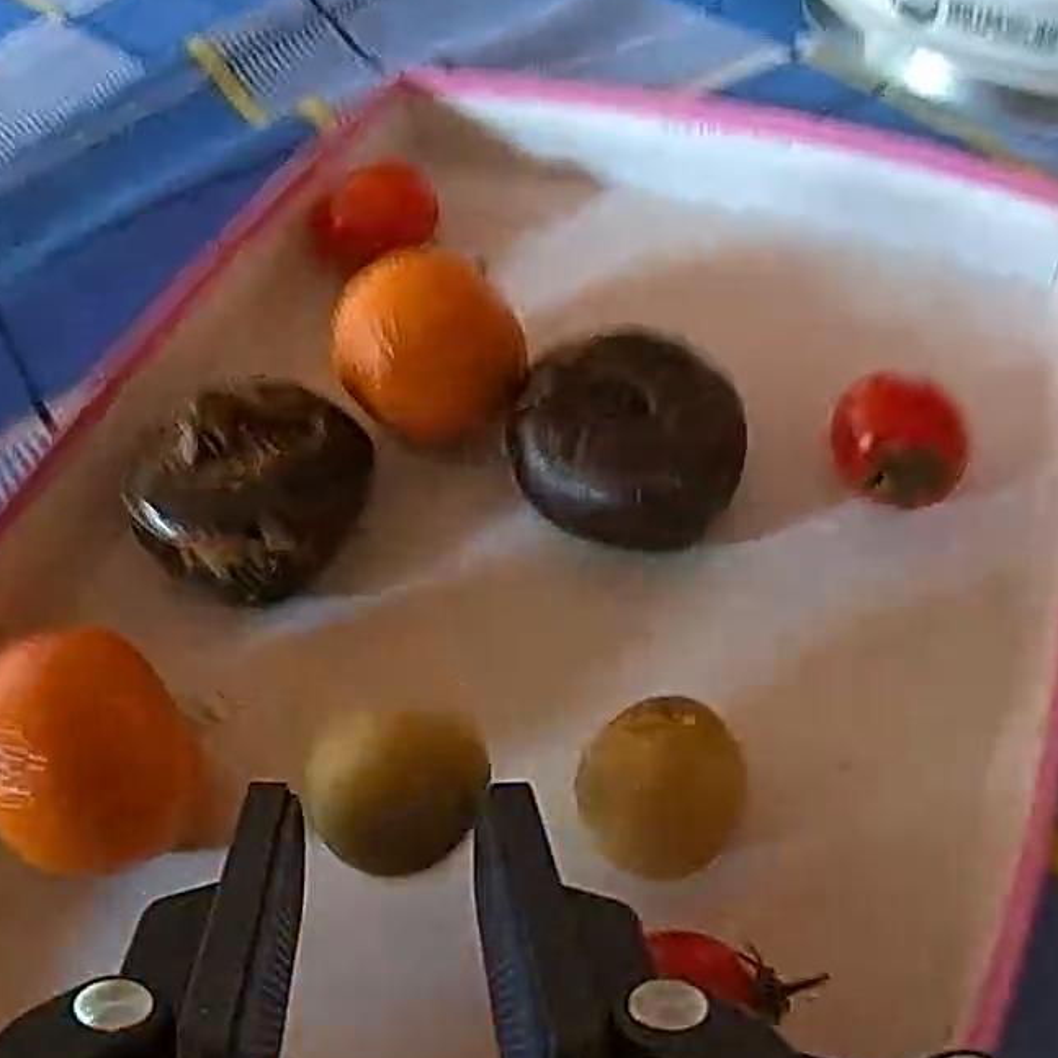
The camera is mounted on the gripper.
In a top-bottom mirrored copy of this photo, which side shows the orange located at (79,748), left or right? Answer: left
Drawing a vertical line through the small olive-green fruit located at (398,785), how many of the orange located at (79,748) and the small olive-green fruit located at (398,785) lie strictly to its left in the picture: none or one? Answer: one
